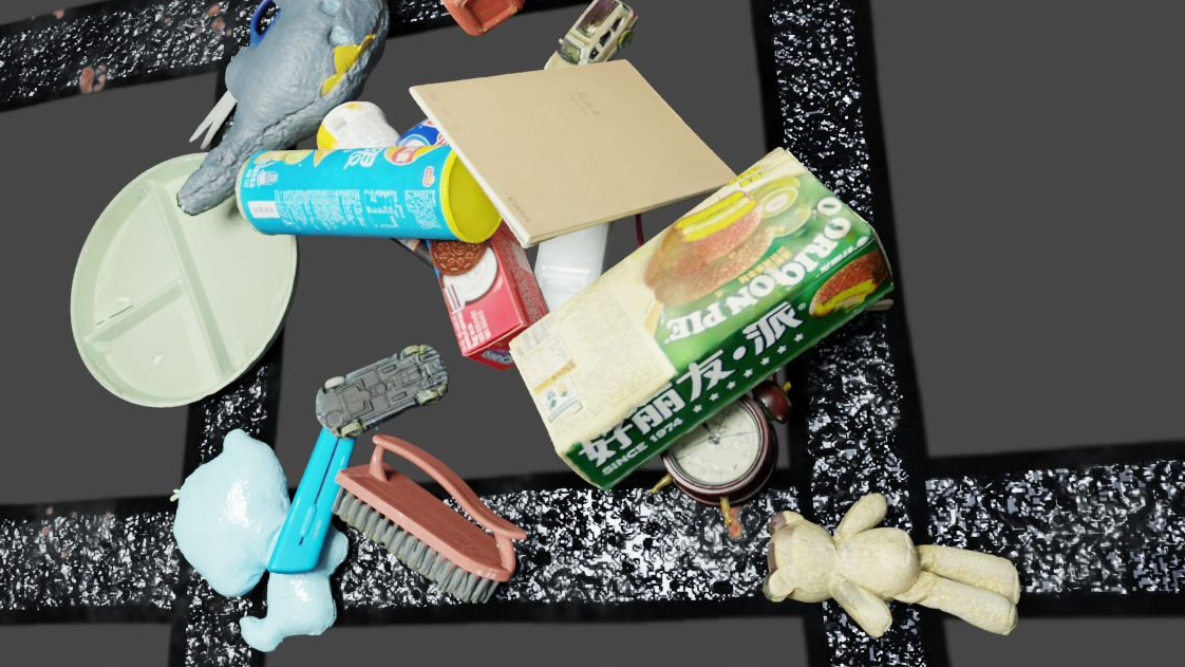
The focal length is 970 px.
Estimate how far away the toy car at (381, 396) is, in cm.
76.1
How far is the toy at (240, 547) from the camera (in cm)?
75.3
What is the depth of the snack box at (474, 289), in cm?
75.2
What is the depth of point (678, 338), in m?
0.62
